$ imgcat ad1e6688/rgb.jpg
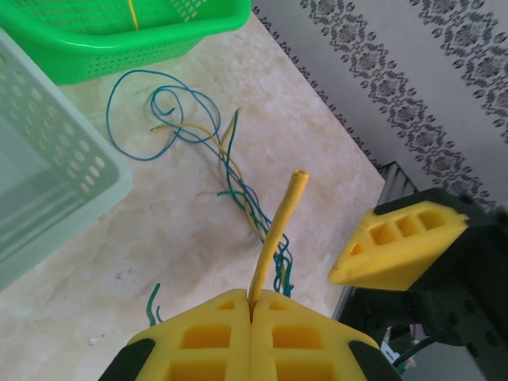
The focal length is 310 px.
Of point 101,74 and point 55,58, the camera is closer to point 55,58.
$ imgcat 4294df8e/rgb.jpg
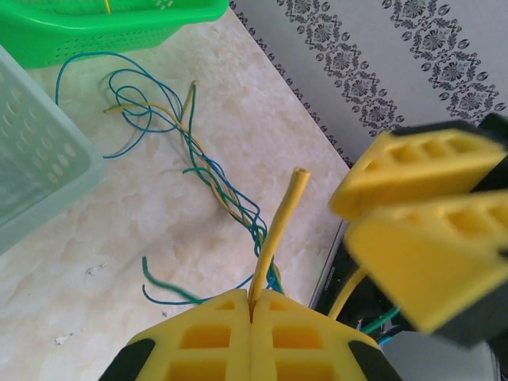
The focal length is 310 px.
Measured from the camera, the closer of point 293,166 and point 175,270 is point 175,270.
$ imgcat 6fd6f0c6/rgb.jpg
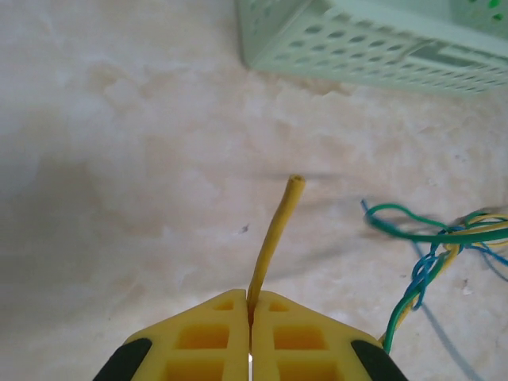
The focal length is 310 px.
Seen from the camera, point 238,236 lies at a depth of 180 mm.
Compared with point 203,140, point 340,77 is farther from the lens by 44 mm.
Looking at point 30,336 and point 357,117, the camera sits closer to point 30,336.
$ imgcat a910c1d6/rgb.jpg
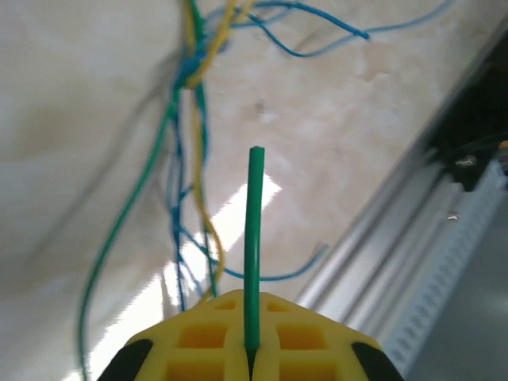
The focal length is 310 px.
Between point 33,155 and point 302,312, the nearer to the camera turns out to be point 302,312.
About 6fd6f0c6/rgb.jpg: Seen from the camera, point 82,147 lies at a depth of 151 mm.
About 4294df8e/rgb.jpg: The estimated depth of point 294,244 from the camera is 415 mm.
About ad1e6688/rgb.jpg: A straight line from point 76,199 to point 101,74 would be 124 mm long.
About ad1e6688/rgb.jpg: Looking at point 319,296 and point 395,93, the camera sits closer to point 319,296.
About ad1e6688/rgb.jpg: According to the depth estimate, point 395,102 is 561 mm from the camera.
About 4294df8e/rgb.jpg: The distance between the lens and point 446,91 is 512 mm.
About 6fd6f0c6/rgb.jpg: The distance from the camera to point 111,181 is 154 mm.
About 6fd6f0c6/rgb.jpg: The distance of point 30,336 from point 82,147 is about 87 mm.
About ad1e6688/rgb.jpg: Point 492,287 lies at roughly 148 mm from the camera.
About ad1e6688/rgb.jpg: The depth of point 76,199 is 259 mm.
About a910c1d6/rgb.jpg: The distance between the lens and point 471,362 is 299 mm.
